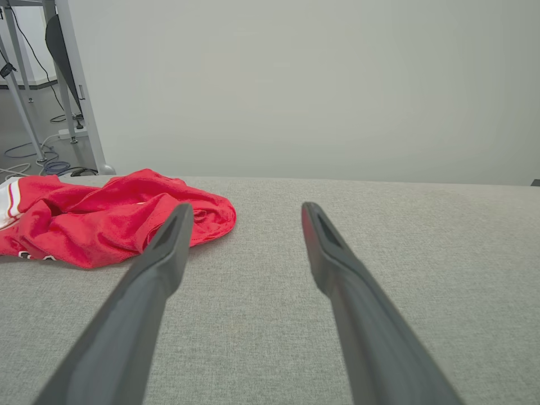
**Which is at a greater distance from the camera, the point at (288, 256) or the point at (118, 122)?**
the point at (118, 122)

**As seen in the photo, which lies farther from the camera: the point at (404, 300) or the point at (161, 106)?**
the point at (161, 106)

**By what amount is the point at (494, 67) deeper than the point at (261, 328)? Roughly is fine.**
around 14 inches

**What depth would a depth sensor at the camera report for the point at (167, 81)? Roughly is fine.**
around 23 inches

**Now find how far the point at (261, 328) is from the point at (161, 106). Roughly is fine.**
around 23 inches

